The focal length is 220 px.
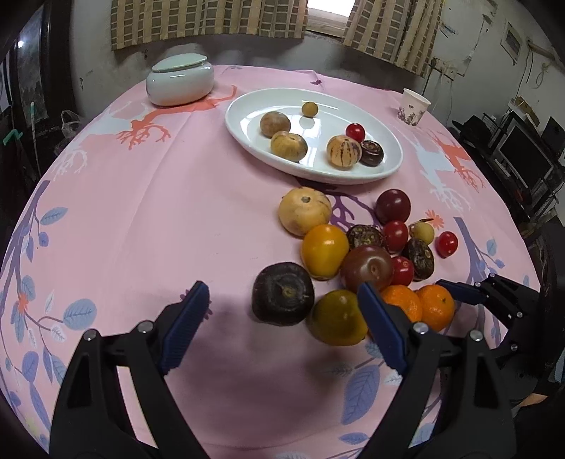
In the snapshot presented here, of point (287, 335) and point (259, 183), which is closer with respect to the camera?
point (287, 335)

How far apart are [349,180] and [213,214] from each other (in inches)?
5.39

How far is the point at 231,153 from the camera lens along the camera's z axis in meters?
0.250

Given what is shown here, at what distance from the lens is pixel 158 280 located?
0.486ft

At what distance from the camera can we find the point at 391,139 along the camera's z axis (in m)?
0.293

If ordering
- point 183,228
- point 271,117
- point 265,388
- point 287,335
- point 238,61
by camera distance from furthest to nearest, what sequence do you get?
point 238,61 → point 271,117 → point 183,228 → point 287,335 → point 265,388

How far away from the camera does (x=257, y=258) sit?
177 millimetres

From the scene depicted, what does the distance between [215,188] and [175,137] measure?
120 millimetres

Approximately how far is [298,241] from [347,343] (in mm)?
98

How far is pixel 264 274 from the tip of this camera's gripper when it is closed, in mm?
21

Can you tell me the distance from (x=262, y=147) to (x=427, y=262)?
22.8 centimetres

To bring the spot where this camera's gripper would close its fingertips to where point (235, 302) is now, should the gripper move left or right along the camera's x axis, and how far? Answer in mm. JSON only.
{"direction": "left", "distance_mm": 35}

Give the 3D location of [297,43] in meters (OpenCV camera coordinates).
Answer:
(0.069, -0.837, 0.743)

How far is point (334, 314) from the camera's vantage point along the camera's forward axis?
0.128 m

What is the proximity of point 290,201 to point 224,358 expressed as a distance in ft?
0.441

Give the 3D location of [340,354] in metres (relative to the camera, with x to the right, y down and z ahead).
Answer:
(0.044, 0.098, 0.138)

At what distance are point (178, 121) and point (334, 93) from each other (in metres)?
0.347

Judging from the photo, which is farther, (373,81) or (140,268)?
(373,81)

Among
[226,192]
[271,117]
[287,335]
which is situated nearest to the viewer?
[287,335]

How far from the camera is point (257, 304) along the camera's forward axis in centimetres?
13.5

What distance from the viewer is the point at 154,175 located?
210 mm

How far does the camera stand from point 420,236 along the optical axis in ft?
0.670

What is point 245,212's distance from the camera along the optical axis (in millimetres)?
203

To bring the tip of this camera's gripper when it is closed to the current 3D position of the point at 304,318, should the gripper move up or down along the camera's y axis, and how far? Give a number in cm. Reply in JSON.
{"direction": "down", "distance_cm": 3.2}

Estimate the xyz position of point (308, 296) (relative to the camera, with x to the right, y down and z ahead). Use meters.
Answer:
(0.018, 0.050, 0.144)

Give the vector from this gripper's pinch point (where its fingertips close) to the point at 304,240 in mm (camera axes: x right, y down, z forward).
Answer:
(18, -22, 39)
